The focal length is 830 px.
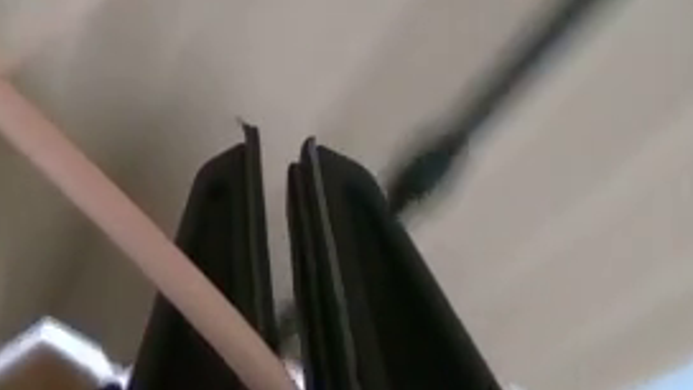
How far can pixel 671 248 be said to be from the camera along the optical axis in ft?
3.151

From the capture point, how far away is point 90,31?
2.438ft

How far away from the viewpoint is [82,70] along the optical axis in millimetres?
776

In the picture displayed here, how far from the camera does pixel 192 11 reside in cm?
74.0

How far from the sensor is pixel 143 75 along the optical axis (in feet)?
2.639

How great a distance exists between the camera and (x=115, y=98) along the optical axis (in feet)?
2.671

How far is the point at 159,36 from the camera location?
2.501 ft

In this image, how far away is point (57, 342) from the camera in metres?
1.163

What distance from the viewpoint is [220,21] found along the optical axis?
2.485 ft
